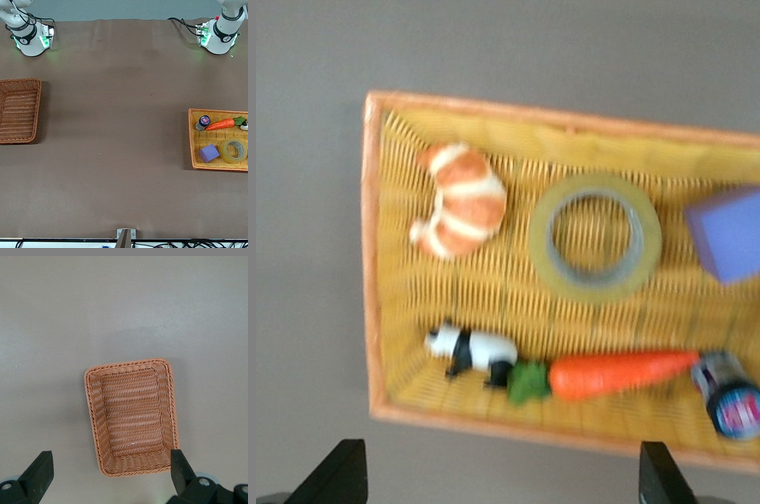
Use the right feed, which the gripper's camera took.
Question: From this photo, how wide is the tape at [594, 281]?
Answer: 108 millimeters

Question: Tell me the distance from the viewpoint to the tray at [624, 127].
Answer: 349 millimeters

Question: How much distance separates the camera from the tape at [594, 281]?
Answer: 411 millimeters

